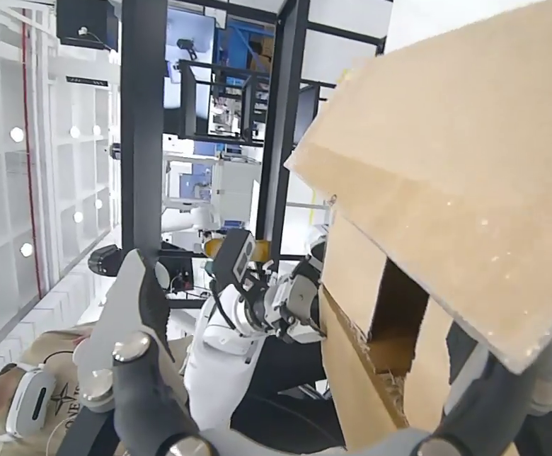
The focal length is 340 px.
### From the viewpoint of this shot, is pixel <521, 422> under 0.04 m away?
no

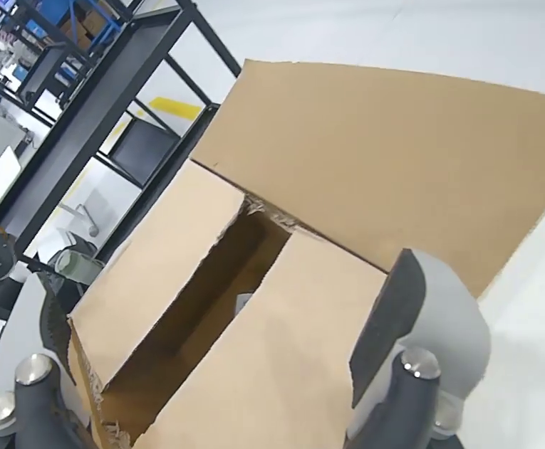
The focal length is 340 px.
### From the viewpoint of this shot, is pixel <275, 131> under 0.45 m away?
yes

